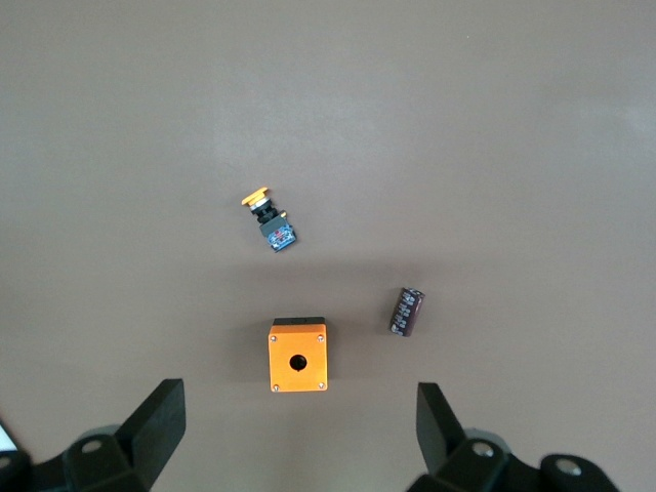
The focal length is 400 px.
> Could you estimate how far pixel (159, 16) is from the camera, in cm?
about 49.0 centimeters
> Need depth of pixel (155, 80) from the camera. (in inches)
about 19.7 inches
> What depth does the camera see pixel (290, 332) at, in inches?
about 19.5 inches
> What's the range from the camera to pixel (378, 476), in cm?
about 59.2 centimeters
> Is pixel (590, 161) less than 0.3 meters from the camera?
no
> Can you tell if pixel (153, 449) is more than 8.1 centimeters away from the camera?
yes
